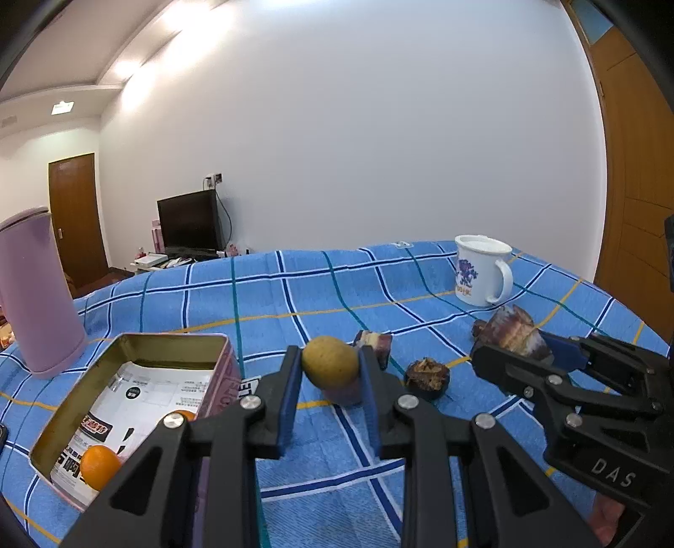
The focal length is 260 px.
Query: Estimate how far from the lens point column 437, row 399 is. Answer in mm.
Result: around 198 millimeters
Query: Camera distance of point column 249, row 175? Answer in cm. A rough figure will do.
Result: around 151 centimeters
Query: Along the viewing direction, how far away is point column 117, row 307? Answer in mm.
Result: around 313 millimeters
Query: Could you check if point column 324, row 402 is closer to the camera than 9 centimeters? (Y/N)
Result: N
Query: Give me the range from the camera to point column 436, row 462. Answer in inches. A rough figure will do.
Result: around 2 inches
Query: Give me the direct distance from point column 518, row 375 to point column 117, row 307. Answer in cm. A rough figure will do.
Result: around 49 centimeters
